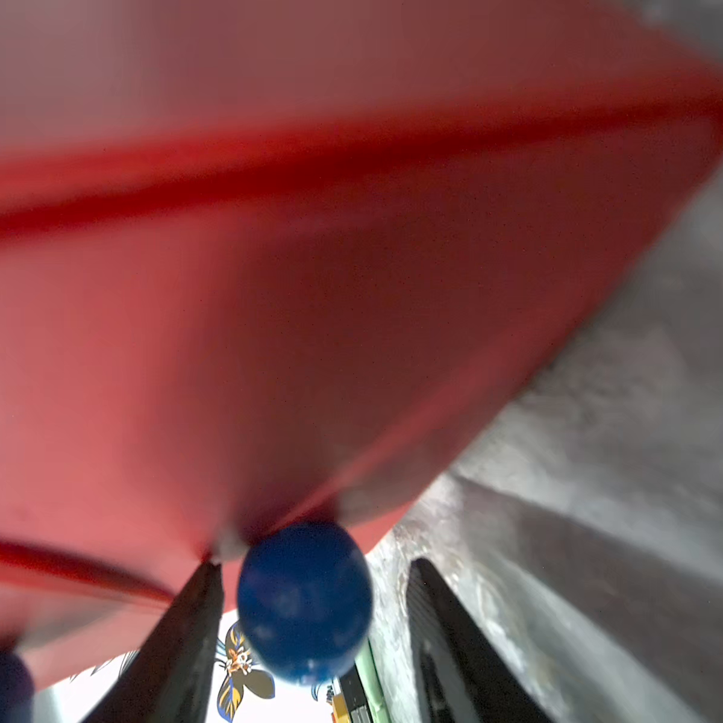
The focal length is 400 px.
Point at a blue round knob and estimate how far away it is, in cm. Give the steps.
Position in the image: (303, 583)
Opposite edges: (237, 603), (372, 603)
Apparent size = 372 - 237 = 135 px
Real size: about 2.7 cm
Distance from the camera = focal length * real size / apparent size = 400 * 2.7 / 135 = 8.0 cm
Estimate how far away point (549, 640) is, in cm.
7.3
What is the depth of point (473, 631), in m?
0.071
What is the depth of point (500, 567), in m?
0.084
